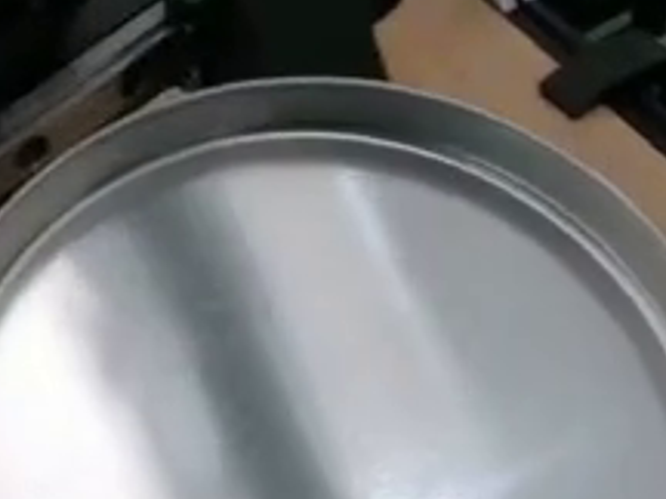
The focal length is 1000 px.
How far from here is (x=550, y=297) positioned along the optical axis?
0.089 meters

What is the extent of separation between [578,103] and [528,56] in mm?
44

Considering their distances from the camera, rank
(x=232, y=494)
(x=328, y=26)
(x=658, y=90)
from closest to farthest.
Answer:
(x=232, y=494), (x=328, y=26), (x=658, y=90)

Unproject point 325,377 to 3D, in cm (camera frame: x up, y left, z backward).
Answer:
(-1.1, 0.1, -8.5)

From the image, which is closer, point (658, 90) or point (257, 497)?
point (257, 497)

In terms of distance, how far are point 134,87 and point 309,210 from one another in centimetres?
7.4

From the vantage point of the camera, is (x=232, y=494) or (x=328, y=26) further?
(x=328, y=26)

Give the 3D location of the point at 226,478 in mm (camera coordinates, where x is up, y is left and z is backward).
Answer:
(-19, 9, -80)

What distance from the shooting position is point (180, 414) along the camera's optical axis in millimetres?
82

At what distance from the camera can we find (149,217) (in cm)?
8.9

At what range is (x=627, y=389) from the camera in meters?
0.086

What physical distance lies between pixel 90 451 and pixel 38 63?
8.4cm

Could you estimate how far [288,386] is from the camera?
84 millimetres

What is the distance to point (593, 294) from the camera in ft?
0.292

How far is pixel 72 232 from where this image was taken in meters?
0.087

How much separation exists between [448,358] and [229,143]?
0.028 metres

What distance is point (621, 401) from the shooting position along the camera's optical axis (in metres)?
0.085

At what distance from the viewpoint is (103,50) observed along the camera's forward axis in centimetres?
15.1

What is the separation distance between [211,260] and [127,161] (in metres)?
0.012

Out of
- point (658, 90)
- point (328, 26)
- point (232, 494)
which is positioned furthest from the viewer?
point (658, 90)

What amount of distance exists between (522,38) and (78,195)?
0.460 m

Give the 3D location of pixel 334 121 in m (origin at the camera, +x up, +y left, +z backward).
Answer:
(0.012, 0.000, -0.093)

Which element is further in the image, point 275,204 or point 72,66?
point 72,66
